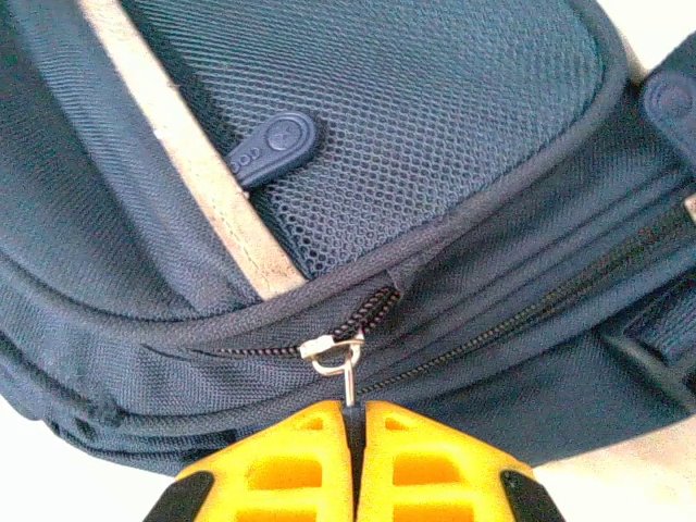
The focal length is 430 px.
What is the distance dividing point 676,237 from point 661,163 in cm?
1.9

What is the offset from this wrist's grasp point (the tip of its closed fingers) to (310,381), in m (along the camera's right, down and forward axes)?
(-0.010, -0.008, 0.010)

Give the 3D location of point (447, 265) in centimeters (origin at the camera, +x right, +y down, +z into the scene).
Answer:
(2.3, 0.0, 10.1)

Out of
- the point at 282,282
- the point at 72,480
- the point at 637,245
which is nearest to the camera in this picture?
the point at 282,282

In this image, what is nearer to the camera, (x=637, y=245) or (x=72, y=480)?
(x=637, y=245)

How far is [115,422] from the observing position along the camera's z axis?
10.8 centimetres

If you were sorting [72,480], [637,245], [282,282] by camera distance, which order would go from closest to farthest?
[282,282] < [637,245] < [72,480]

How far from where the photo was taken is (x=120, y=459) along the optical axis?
0.123 metres

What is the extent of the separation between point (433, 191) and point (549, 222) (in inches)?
1.32

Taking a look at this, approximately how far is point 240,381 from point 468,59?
94 mm

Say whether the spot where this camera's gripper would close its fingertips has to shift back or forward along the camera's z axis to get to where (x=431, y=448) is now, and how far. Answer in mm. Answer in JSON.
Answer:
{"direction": "back", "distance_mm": 22}

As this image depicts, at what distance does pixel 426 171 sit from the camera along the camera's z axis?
9.2cm

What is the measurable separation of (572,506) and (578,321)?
8.2 cm

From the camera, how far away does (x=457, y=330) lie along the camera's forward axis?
110 mm

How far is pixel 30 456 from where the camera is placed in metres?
0.206

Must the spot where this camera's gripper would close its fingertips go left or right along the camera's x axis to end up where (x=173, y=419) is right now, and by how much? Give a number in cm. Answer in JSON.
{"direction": "left", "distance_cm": 4.4}

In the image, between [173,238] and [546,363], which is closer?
[173,238]

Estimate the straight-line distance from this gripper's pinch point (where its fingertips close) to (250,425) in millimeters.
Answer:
30

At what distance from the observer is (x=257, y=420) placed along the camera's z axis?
10.5 centimetres

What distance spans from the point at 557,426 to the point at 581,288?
42 mm

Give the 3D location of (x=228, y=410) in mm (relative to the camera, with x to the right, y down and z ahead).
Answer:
(-29, 35, 104)

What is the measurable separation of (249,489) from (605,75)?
11.1cm

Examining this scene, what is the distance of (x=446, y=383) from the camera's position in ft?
0.375

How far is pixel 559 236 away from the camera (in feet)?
0.342

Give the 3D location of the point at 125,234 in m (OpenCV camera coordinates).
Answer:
(-0.051, -0.007, 0.097)

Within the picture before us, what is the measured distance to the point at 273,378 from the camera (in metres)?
0.101
